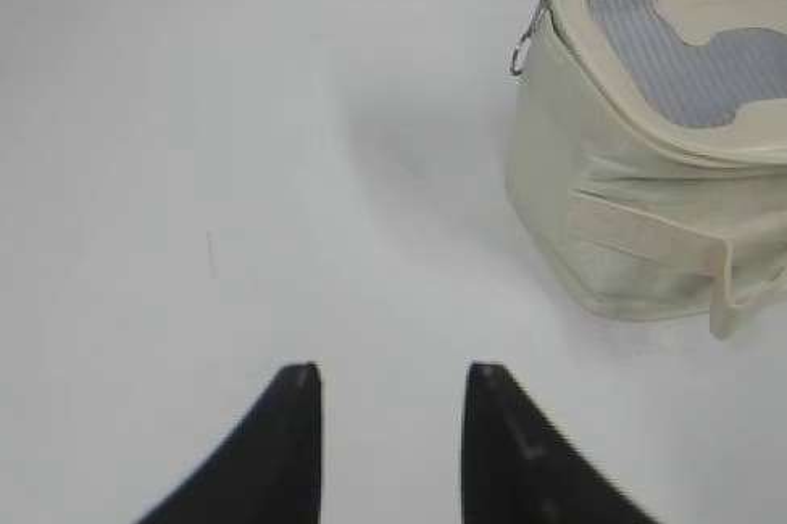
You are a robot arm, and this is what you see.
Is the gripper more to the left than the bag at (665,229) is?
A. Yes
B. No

A. Yes

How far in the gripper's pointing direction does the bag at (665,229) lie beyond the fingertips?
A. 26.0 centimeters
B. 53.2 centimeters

A. 26.0 centimeters

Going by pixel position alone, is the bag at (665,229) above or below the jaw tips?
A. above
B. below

A. above

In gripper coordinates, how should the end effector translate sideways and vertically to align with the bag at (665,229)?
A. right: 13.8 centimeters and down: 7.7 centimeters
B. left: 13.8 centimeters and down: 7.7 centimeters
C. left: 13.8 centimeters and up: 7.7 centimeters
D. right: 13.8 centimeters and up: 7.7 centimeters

A. right: 13.8 centimeters and down: 7.7 centimeters

